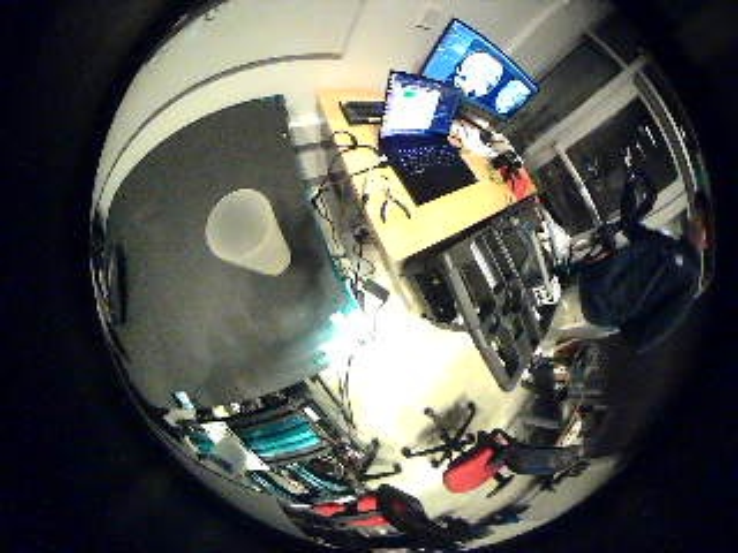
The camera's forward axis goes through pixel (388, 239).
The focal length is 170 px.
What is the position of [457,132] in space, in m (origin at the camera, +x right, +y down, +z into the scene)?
(0.273, -0.547, 0.802)

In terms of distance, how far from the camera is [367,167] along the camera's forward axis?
476 millimetres

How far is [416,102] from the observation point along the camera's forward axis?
469 mm

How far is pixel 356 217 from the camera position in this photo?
1201 mm

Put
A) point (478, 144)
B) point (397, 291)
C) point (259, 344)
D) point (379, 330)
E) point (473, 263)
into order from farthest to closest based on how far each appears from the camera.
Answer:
point (397, 291)
point (379, 330)
point (478, 144)
point (473, 263)
point (259, 344)

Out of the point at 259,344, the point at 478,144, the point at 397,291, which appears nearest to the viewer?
the point at 259,344

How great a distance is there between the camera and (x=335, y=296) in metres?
0.320

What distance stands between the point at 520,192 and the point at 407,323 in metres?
1.117

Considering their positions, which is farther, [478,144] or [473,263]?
[478,144]

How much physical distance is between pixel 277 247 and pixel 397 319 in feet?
3.616

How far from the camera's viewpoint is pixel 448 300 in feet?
3.584

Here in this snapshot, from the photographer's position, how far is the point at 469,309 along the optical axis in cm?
35.6

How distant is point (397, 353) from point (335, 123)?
1.320 meters

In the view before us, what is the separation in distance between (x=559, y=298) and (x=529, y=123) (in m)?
2.158

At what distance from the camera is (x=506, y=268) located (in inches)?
18.71

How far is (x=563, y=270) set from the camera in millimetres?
680

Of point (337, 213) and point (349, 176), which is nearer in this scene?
point (349, 176)

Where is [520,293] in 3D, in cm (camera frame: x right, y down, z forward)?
(34.9, 17.1, 45.9)

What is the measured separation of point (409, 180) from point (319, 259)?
337 mm

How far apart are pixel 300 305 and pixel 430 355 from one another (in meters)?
1.196

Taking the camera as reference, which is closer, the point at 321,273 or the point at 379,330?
the point at 321,273

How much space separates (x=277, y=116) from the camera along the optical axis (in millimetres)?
408

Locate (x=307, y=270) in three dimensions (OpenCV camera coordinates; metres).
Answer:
(-0.193, 0.066, 0.315)
